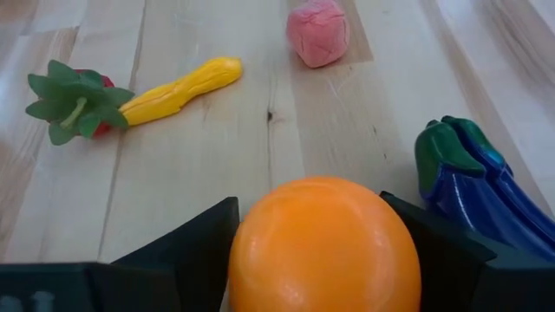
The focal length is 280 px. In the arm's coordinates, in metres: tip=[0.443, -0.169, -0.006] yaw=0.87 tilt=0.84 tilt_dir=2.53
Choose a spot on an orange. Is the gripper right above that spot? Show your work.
Orange: at (324, 258)
Where the gripper would land: (306, 208)
Offset right in the picture ~ 0.004 m
Offset up in the picture ~ -0.024 m
Picture right, in the arm's axes = (cos(yaw), sin(yaw)) = (cos(0.87), sin(0.87)) = (0.645, 0.764)
Picture up, in the arm's axes = (-sin(yaw), cos(yaw)) = (-0.764, 0.645)
Move = offset right * picture right + offset up * picture up = 0.004 * (0.645, 0.764) + (-0.024) * (-0.764, 0.645) = (0.021, -0.012) m
New position = tip + move = (0.443, -0.169) + (0.021, -0.012) = (0.464, -0.181) m
Length of the move = sqrt(0.021**2 + (-0.012)**2) = 0.024 m
Lined up (within 0.02 m)? 0.024 >= 0.02, so no
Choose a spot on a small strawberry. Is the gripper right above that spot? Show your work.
Small strawberry: at (78, 104)
Where the gripper would land: (306, 208)
Offset right in the picture ~ -0.096 m
Offset up in the picture ~ 0.042 m
Picture right, in the arm's axes = (cos(yaw), sin(yaw)) = (cos(0.87), sin(0.87)) = (0.645, 0.764)
Picture up, in the arm's axes = (-sin(yaw), cos(yaw)) = (-0.764, 0.645)
Move = offset right * picture right + offset up * picture up = -0.096 * (0.645, 0.764) + 0.042 * (-0.764, 0.645) = (-0.094, -0.046) m
New position = tip + move = (0.443, -0.169) + (-0.094, -0.046) = (0.349, -0.215) m
Length of the move = sqrt((-0.094)**2 + (-0.046)**2) = 0.105 m
Lined up (within 0.02 m)? 0.105 >= 0.02, so no
